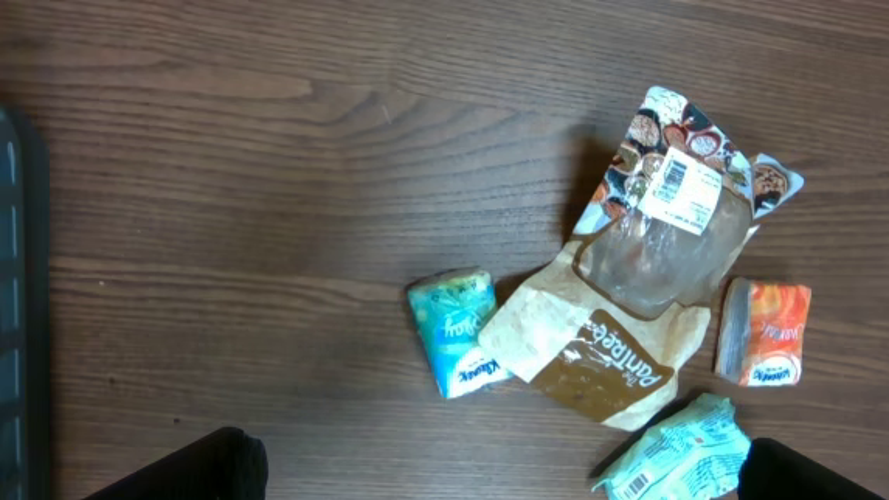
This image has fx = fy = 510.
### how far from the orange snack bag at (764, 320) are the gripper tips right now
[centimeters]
31.7 centimetres

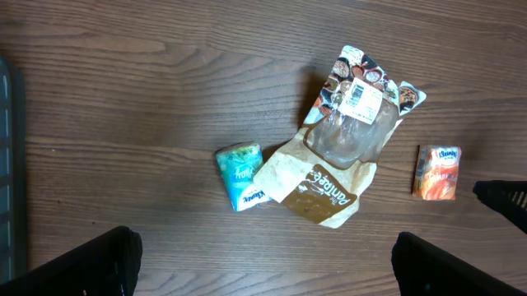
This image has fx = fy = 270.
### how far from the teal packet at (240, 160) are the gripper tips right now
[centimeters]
21.7 centimetres

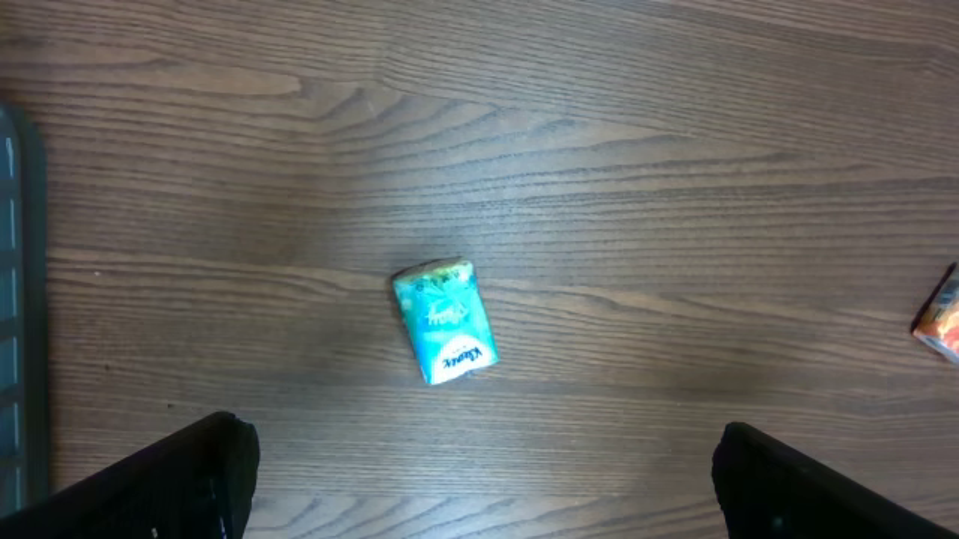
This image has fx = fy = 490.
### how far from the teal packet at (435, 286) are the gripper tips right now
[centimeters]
21.8 centimetres

